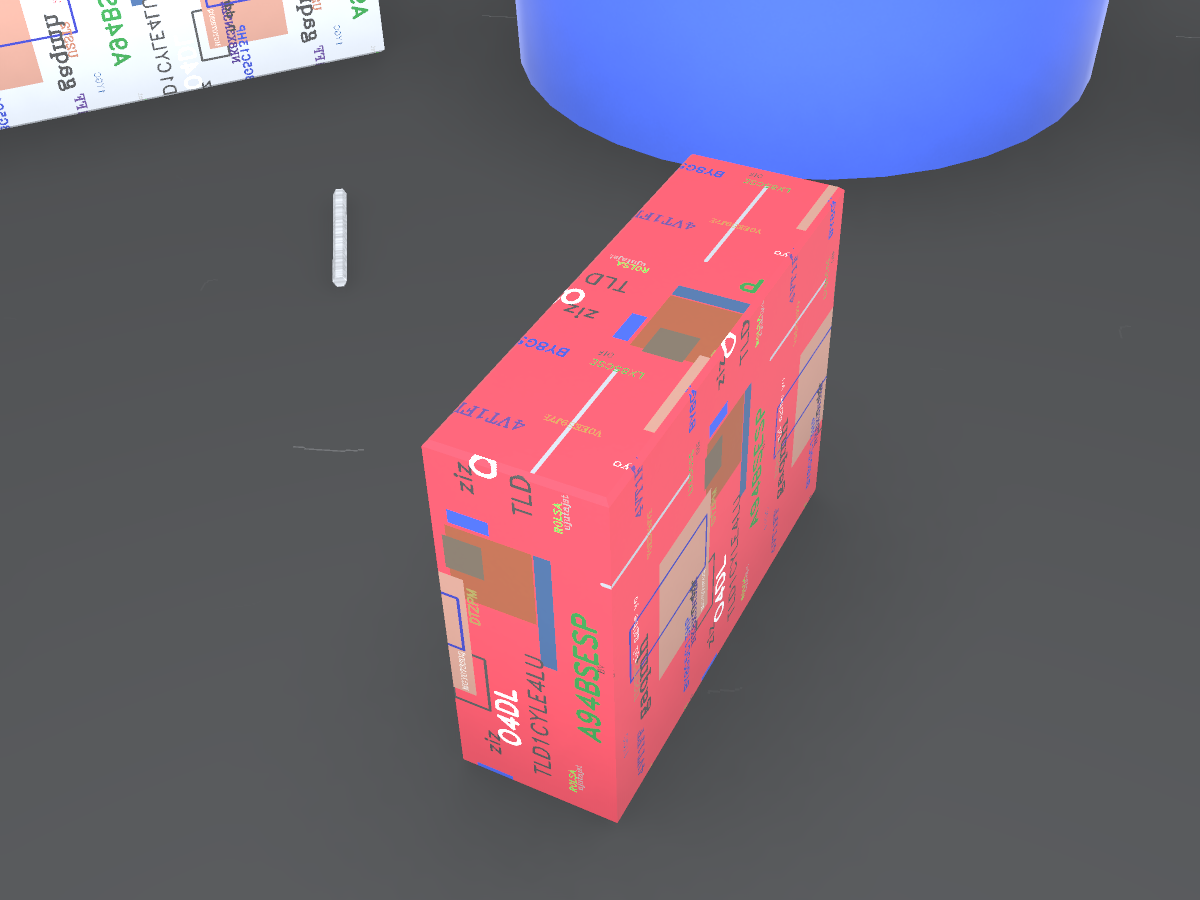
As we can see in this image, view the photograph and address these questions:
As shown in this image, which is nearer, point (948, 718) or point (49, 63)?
point (948, 718)

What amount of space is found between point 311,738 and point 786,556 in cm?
8.9

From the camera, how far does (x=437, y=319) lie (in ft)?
1.06

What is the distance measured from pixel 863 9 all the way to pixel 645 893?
21.3 cm

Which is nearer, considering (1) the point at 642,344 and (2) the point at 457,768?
(1) the point at 642,344

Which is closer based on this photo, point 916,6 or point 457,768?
point 457,768

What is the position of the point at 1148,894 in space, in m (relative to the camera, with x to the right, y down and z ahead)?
(0.079, 0.064, 0.210)

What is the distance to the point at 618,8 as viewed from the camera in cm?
35.5

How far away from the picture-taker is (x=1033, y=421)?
29.1 centimetres

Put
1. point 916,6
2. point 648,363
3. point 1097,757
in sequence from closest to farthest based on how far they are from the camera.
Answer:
point 648,363 < point 1097,757 < point 916,6

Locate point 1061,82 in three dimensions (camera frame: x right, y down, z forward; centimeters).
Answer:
(11.9, -9.5, 37.6)

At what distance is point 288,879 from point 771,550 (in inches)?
3.89

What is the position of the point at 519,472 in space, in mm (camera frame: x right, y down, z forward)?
(-10, 3, 183)

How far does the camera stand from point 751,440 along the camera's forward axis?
227 mm

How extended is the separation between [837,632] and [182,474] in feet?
0.43

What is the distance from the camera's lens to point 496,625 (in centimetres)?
20.4

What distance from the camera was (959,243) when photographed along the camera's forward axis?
341mm

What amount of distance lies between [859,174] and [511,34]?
0.13 m

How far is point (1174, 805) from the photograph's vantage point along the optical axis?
0.22 m

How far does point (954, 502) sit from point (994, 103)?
0.13 metres

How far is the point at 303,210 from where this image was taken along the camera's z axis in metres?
0.36

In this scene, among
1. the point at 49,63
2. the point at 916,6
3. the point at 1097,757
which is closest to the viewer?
the point at 1097,757

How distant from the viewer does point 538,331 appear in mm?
205
